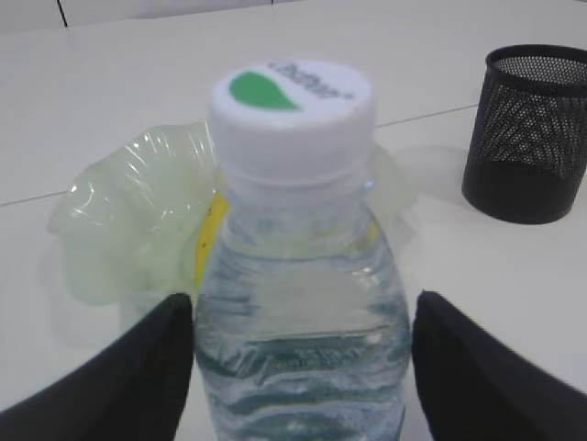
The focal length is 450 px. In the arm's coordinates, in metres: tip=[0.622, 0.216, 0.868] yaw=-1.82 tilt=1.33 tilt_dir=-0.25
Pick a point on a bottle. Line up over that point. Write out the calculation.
Bottle: at (294, 137)
Spot straight below the gripper: (302, 324)
Offset right in the picture ≈ -0.002 m
Offset up in the picture ≈ -0.013 m, after correcting for the viewing angle (in raw pixels, the point is above the landing spot)
Picture right, in the arm's axes = (cos(yaw), sin(yaw)) = (cos(-1.82), sin(-1.82)) = (-0.247, -0.969)
Picture up, in the arm's axes = (-sin(yaw), cos(yaw)) = (0.969, -0.247)
Move = offset right × picture right + offset up × picture up = -0.002 × (-0.247, -0.969) + (-0.013) × (0.969, -0.247) = (-0.012, 0.005) m
New position = tip + move = (0.622, 0.216) + (-0.012, 0.005) = (0.610, 0.221) m
Length of the move = √((-0.012)² + 0.005²) = 0.013 m
Lined up before the move (within 0.02 m)? 0.013 < 0.02, so yes
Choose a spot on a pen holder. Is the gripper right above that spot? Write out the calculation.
Pen holder: at (537, 137)
Spot straight below the gripper: (302, 324)
Offset right in the picture ≈ 0.153 m
Offset up in the picture ≈ 0.186 m
Picture right, in the arm's axes = (cos(yaw), sin(yaw)) = (cos(-1.82), sin(-1.82)) = (-0.247, -0.969)
Picture up, in the arm's axes = (-sin(yaw), cos(yaw)) = (0.969, -0.247)
Move = offset right × picture right + offset up × picture up = 0.153 × (-0.247, -0.969) + 0.186 × (0.969, -0.247) = (0.142, -0.194) m
New position = tip + move = (0.622, 0.216) + (0.142, -0.194) = (0.764, 0.022) m
Length of the move = √(0.142² + (-0.194)²) = 0.240 m
Lined up (within 0.02 m)? 0.240 ≥ 0.02, so no
